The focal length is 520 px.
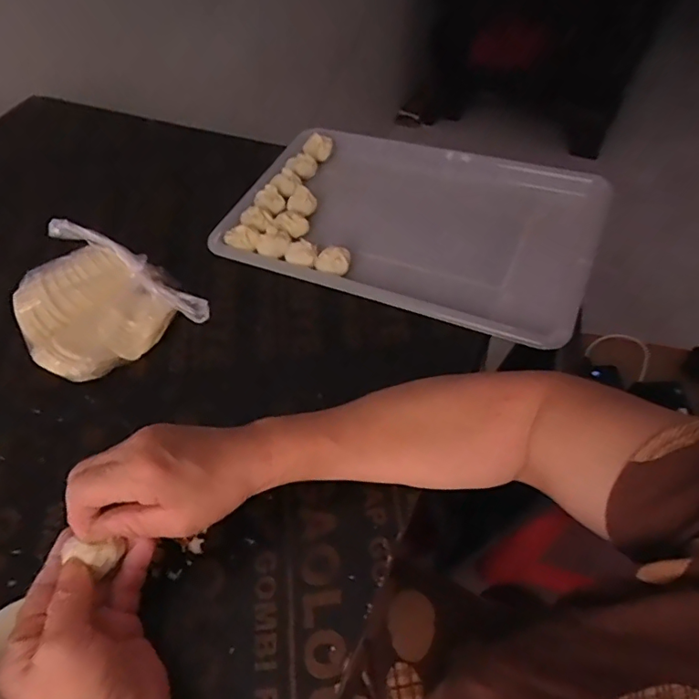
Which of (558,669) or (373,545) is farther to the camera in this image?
(373,545)

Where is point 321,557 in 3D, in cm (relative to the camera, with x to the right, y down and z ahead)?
(-2.0, 14.7, 36.5)

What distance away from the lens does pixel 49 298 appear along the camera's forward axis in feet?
1.523

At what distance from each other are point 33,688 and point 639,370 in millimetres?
794

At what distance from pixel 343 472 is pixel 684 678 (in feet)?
0.693

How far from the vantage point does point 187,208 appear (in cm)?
58.4

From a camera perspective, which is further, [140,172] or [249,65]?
[249,65]

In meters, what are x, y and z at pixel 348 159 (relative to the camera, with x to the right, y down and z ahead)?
(-0.002, -0.224, 0.607)

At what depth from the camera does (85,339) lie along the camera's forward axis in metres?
0.456

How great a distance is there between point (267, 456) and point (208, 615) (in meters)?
0.114

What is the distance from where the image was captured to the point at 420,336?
46.0 cm

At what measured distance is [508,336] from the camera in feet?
1.432

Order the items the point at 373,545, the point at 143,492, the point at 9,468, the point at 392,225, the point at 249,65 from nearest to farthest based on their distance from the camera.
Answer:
the point at 143,492 → the point at 373,545 → the point at 9,468 → the point at 392,225 → the point at 249,65

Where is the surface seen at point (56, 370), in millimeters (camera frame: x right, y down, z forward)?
(-250, 18, 440)

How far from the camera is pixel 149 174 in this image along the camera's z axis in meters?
0.626

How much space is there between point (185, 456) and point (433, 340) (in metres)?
0.234

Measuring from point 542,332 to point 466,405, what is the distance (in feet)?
0.401

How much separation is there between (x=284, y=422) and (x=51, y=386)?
0.796 feet

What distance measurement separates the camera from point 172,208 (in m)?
0.586

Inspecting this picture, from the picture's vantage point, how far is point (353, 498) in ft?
1.268

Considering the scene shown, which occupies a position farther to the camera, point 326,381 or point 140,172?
point 140,172

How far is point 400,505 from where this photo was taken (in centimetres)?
37.9

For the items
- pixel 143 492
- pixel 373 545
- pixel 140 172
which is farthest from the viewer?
pixel 140 172
